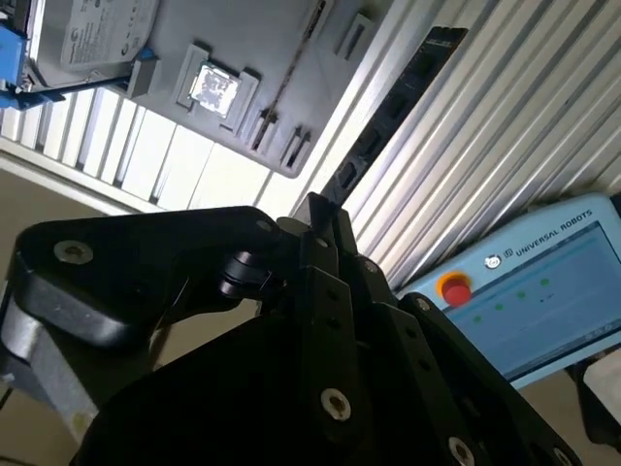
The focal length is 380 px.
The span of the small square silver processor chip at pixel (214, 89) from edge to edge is 4 centimeters.
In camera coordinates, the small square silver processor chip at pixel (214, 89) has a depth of 34 centimeters.
